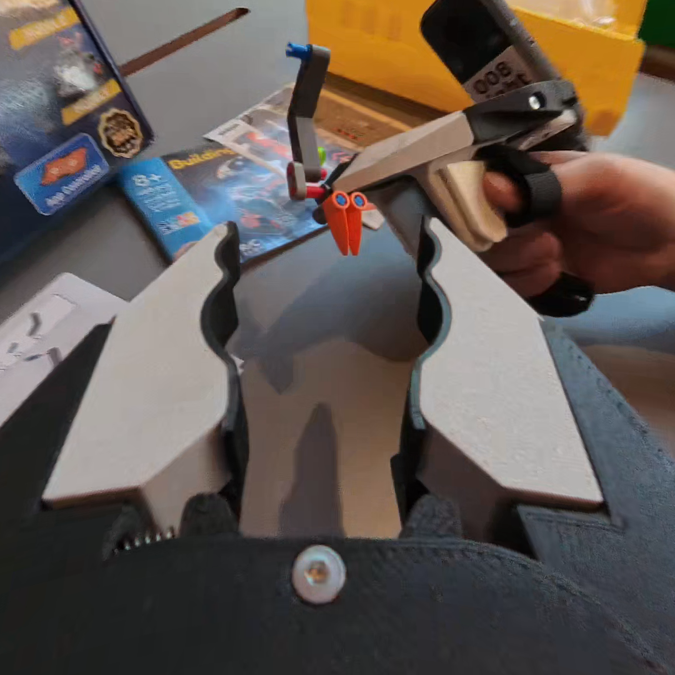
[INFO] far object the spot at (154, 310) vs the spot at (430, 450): The spot at (154, 310).
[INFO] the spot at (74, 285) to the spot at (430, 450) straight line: 26 centimeters.
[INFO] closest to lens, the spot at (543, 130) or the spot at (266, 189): The spot at (543, 130).
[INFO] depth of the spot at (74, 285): 26 centimeters.
